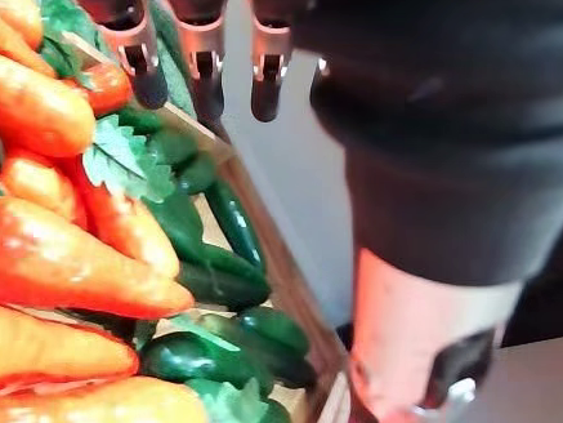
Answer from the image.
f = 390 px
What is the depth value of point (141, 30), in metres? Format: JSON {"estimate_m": 0.128}
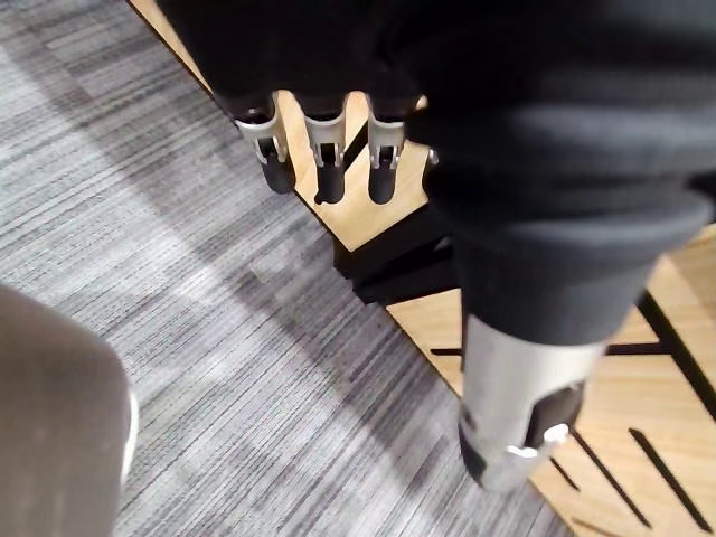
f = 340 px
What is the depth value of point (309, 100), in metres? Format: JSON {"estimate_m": 0.117}
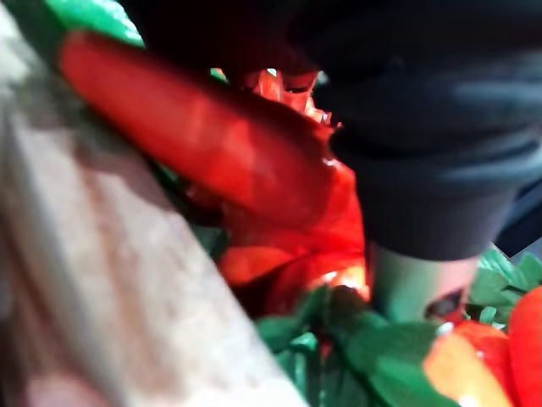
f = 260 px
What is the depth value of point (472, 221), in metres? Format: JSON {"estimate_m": 0.060}
